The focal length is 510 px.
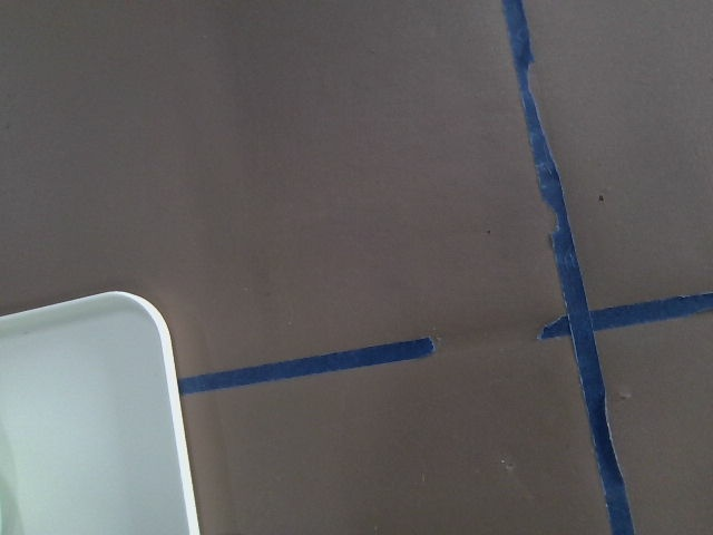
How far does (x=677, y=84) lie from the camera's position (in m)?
0.245

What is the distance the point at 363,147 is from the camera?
0.282 metres

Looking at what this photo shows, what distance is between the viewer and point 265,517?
11.20 inches

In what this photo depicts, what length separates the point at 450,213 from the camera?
0.269 m

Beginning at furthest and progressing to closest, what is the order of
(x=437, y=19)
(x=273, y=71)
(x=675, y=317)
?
1. (x=273, y=71)
2. (x=437, y=19)
3. (x=675, y=317)

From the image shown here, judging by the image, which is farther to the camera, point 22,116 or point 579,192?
point 22,116

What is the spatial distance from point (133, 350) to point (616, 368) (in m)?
0.265

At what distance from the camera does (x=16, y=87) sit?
34.3 centimetres

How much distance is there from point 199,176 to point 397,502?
21.3cm

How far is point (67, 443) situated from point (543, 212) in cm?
30.8

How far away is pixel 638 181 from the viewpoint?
0.812 ft

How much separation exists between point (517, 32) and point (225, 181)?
0.178 meters

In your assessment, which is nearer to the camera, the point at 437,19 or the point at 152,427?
the point at 437,19

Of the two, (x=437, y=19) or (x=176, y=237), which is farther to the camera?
(x=176, y=237)

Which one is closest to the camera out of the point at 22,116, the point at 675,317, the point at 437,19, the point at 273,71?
the point at 675,317

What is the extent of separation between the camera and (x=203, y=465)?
0.295 meters

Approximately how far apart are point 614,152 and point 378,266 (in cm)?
13.0

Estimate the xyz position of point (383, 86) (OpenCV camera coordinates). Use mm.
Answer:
(14, -98, 281)

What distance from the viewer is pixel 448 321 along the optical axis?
26.6 cm

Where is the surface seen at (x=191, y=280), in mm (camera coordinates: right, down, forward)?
(-98, 9, 304)

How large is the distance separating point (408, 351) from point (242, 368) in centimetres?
9.6

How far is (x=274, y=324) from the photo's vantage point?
0.290 meters

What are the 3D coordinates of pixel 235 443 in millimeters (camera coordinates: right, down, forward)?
(-69, 100, 291)
